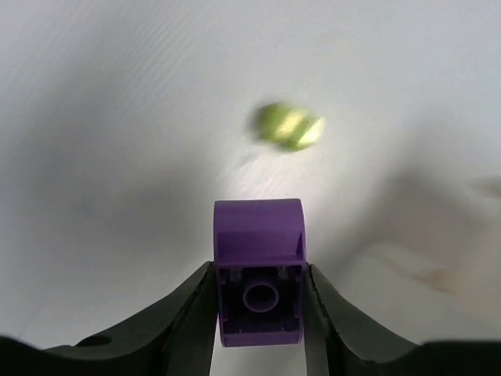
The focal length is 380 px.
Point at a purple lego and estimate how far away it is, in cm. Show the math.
Pixel: (259, 233)
Endpoints: (258, 201), (263, 345)
Size in the image = sqrt((263 - 258)**2 + (345 - 201)**2) = 144 px
Real size ~ 5.4 cm
Depth = focal length * real size / size in the image = 380 * 5.4 / 144 = 14.2 cm
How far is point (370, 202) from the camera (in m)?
0.30
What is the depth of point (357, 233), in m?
0.30
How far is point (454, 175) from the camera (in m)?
0.31
